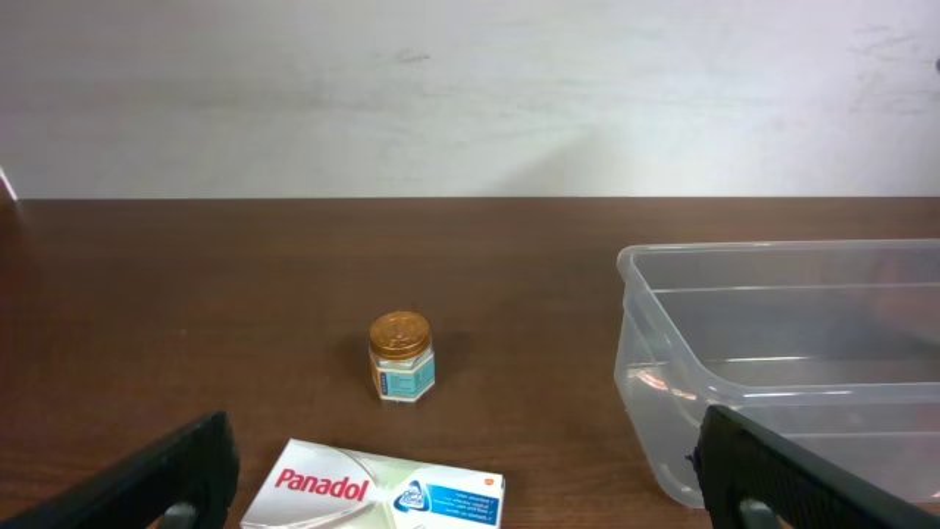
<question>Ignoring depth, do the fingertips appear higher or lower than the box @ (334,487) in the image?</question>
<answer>Higher</answer>
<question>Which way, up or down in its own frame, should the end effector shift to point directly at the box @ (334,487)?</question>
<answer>Down</answer>
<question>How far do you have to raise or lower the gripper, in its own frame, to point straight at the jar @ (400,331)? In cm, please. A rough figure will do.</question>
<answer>Down by 10 centimetres</answer>
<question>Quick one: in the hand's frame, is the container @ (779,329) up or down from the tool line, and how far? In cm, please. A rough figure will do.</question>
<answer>Down by 12 centimetres</answer>
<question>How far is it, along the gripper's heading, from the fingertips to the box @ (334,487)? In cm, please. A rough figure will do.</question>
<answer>9 centimetres</answer>
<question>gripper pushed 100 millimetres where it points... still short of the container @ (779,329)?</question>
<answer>Yes</answer>
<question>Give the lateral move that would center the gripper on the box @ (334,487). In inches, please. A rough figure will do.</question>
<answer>Left by 3 inches</answer>
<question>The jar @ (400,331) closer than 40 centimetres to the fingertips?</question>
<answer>Yes</answer>
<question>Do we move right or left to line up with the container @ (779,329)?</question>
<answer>Right</answer>
